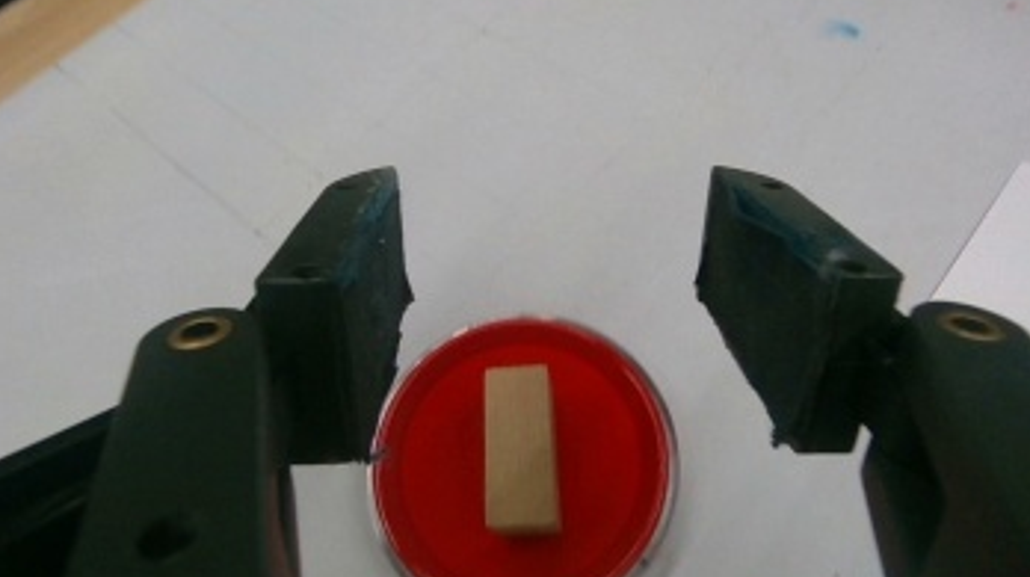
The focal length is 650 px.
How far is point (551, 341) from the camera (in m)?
0.178
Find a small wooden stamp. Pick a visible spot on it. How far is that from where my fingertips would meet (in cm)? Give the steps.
Where the fingertips would meet: at (549, 233), depth ≈ 10.8 cm
Small wooden stamp: at (519, 445), depth ≈ 14.1 cm
Forward = object depth − fingertip depth = 14.1 − 10.8 = 3.3 cm
Right of the fingertips ≈ -0.5 cm
Down from the fingertips ≈ 4.5 cm
Straight-line distance = √(forward² + right² + down²) = √(3.3² + (-0.5)² + 4.5²) = 5.6 cm
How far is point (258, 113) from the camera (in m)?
0.254
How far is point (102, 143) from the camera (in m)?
0.257
